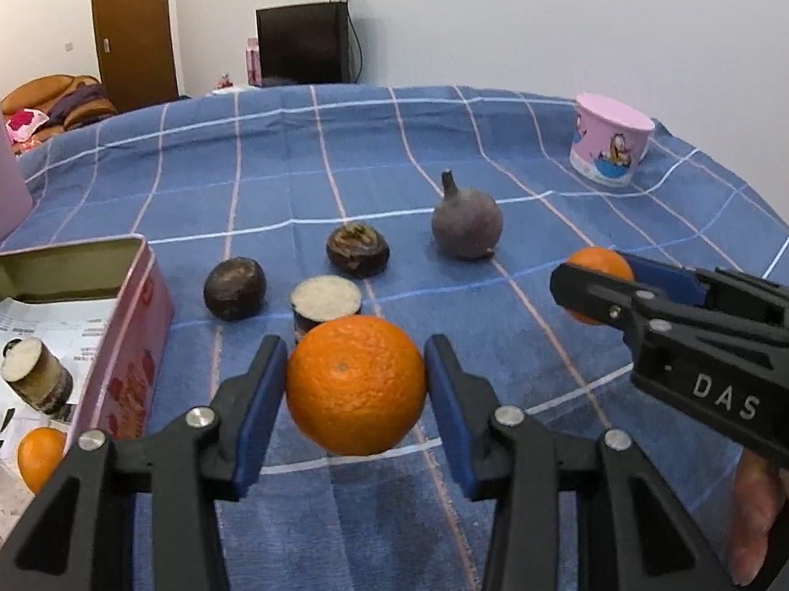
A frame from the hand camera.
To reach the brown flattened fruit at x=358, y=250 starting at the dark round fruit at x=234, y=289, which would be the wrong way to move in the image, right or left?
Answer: left
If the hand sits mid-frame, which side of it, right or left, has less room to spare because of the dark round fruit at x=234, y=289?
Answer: left
